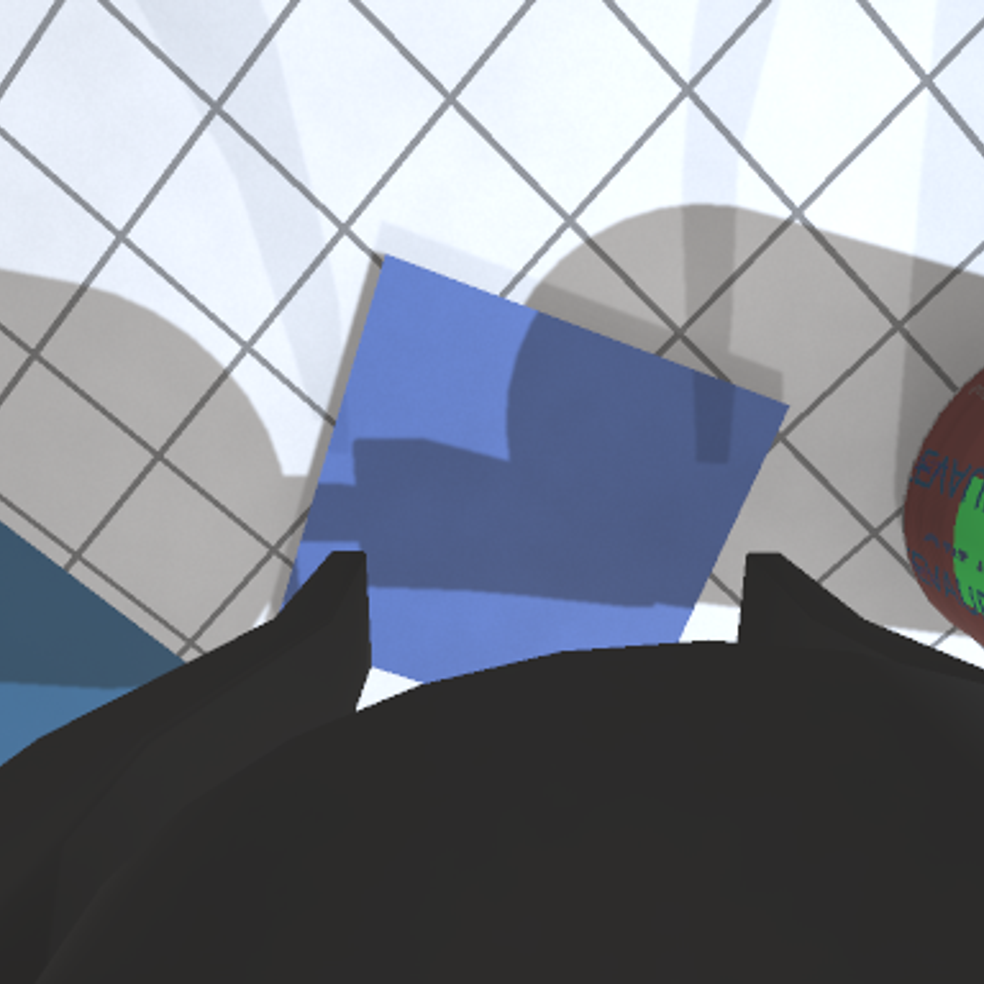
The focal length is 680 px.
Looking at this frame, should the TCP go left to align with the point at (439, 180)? Yes.
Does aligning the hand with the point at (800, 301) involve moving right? Yes.
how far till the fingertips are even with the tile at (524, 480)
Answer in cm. 2 centimetres in the pointing direction.
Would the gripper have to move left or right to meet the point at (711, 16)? Looks like right.
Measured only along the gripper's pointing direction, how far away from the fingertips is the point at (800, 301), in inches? Close to 1 inch.
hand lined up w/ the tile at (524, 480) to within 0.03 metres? Yes.
